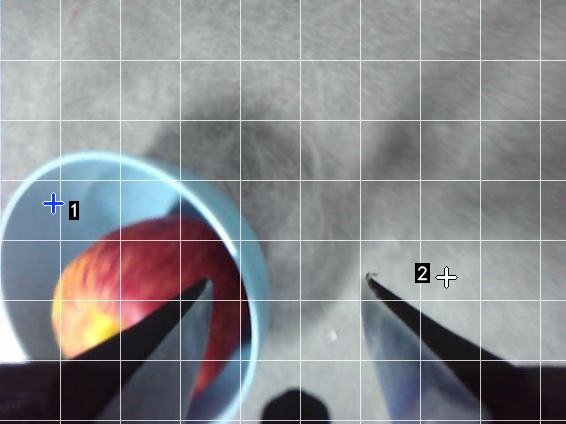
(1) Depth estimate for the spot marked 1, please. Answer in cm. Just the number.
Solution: 17.9
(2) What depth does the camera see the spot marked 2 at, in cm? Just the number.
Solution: 17.2
